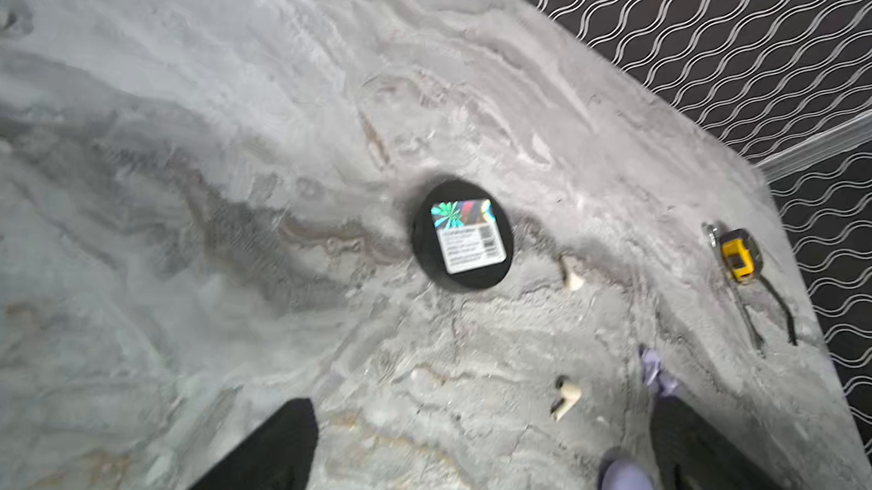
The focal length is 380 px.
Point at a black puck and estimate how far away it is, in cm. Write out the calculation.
Location: (460, 231)
Opposite edges: (455, 179), (468, 291)
Apparent span = √((468 - 455)² + (291 - 179)²) = 113 px
Real span ≈ 8.1 cm
Distance = focal length · real span / apparent span = 380 · 8.1 / 113 = 27.2 cm
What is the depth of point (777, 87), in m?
0.688
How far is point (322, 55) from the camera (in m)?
0.293
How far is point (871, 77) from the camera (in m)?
0.663
